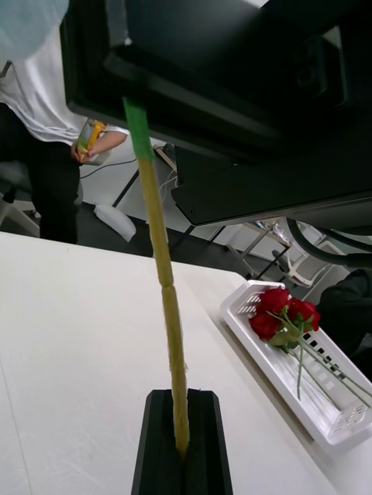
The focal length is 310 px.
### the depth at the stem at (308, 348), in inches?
Somewhere near 32.5 in.

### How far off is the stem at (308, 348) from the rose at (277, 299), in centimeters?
Roughly 19.3 cm.

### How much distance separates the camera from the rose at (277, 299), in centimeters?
That's 75.7 cm.

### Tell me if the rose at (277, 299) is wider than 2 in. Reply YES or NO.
YES

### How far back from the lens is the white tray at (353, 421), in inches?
About 24.6 in.

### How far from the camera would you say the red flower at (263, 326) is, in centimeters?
Close to 75.7 cm.

